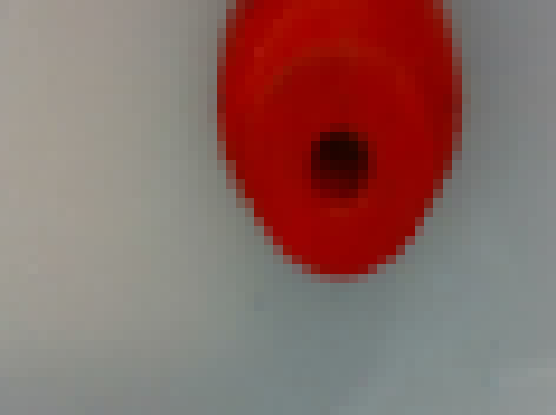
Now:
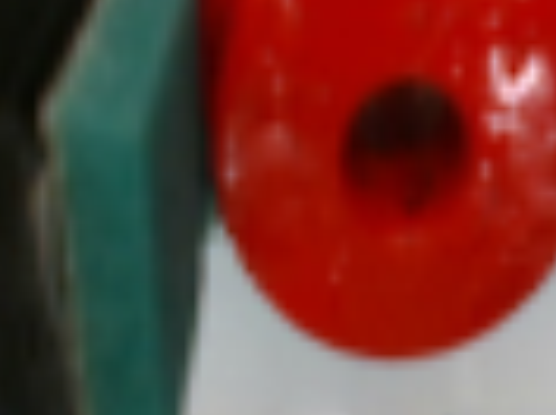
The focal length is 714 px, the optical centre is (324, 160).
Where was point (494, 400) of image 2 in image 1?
out of view
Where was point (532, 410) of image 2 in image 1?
out of view
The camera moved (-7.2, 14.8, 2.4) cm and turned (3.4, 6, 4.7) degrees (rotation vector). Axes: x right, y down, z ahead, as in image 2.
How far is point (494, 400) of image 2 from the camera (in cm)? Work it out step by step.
Same point in image 1: out of view, so can't triangulate
Depth ≈ 34.2 cm
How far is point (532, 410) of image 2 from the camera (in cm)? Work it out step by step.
Same point in image 1: out of view, so can't triangulate
Depth ≈ 34.6 cm
